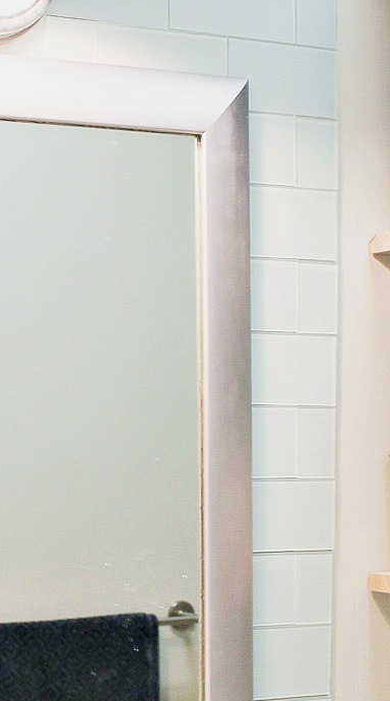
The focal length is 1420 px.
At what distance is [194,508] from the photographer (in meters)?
1.53

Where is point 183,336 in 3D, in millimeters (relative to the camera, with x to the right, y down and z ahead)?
(-13, -15, 1537)

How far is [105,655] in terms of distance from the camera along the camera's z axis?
1477 mm

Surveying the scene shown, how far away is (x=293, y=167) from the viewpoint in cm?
162

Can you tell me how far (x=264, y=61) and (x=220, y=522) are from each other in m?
0.52

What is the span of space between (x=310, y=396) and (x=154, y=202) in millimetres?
288

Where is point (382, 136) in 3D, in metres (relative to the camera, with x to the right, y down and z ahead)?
(0.22, -0.25, 1.69)

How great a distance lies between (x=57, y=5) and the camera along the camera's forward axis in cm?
149

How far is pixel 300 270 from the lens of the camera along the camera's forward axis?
162 centimetres

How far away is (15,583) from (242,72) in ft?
2.02

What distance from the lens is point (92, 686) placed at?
4.82 ft

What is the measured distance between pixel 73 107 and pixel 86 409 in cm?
32

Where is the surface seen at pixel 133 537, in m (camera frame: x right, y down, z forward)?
(-0.06, 0.20, 1.50)

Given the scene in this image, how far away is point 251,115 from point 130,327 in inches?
11.3

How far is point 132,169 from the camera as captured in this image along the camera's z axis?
152 centimetres

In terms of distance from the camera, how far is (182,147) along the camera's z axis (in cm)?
154

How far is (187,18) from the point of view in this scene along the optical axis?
61.6 inches
